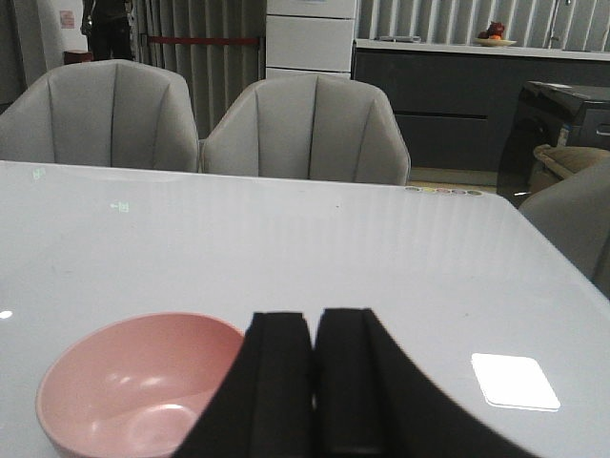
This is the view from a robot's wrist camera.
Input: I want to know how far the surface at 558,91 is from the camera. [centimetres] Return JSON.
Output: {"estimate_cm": 178.3}
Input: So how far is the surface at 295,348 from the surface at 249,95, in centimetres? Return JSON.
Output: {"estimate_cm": 109.6}
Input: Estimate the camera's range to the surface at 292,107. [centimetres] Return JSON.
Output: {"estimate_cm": 115.8}
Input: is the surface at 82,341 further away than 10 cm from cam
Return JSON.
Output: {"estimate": true}
